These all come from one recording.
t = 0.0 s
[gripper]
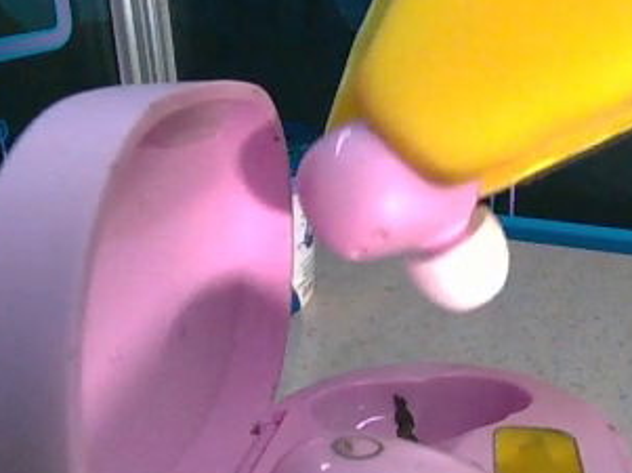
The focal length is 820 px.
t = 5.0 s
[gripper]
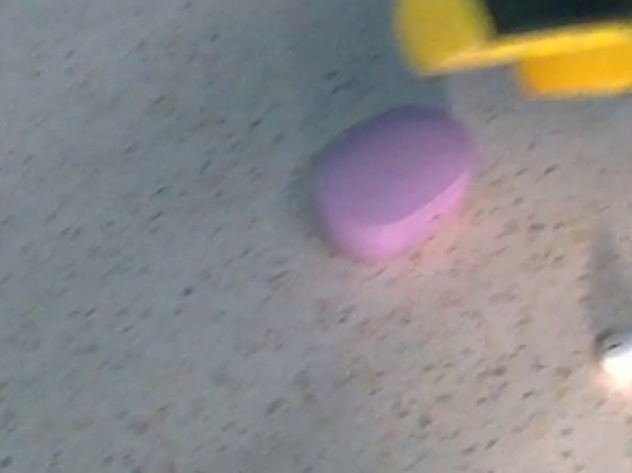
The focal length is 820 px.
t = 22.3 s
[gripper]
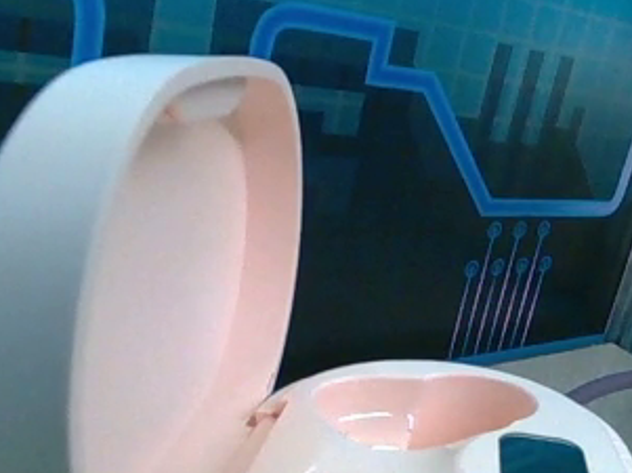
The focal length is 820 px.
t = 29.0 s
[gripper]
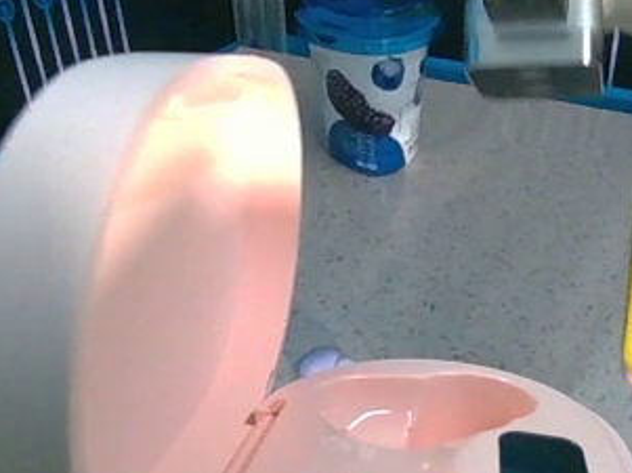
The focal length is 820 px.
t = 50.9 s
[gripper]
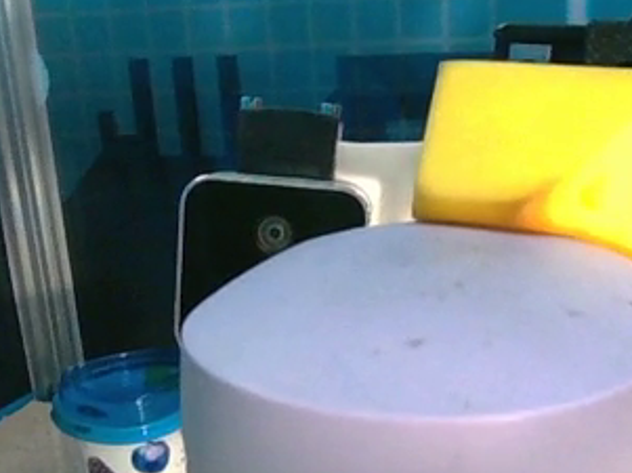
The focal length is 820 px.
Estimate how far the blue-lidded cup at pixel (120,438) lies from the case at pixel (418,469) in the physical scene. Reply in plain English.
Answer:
Approximately 0.446 metres.
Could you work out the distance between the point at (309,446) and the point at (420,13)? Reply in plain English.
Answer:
Somewhere around 0.611 metres.
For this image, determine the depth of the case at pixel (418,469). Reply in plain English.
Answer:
0.059 metres or so.
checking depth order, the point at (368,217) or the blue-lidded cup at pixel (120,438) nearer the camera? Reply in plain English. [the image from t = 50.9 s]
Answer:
Pretty sure it's the point at (368,217).
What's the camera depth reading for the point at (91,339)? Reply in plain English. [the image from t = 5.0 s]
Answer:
That's 0.270 metres.
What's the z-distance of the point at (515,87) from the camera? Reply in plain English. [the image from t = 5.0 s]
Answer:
About 0.324 metres.
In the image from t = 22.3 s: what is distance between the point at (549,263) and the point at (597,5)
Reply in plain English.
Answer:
0.264 metres or so.
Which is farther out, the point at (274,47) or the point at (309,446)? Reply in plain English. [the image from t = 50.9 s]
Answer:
The point at (274,47) is deeper.
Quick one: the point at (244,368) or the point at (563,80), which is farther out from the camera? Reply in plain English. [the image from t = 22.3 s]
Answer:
The farther one is the point at (563,80).
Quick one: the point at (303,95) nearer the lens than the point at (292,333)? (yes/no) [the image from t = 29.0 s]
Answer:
no
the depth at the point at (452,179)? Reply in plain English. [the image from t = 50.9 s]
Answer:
It's 0.093 metres away.
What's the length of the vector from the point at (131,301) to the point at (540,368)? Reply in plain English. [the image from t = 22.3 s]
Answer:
About 0.768 metres, straight-line.
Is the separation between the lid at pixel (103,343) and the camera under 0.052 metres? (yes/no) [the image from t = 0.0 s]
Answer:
no
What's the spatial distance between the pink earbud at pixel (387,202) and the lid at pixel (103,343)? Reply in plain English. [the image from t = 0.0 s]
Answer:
My estimate is 0.029 metres.
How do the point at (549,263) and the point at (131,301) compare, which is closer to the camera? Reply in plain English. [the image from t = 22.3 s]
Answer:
The point at (131,301) is closer to the camera.
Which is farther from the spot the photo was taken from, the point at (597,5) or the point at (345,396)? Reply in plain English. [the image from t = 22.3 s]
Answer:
That would be the point at (597,5).
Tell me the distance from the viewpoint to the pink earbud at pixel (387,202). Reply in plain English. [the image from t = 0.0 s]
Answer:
Somewhere near 0.079 metres.
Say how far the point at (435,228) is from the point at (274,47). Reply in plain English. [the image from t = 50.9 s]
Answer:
I get 0.615 metres.
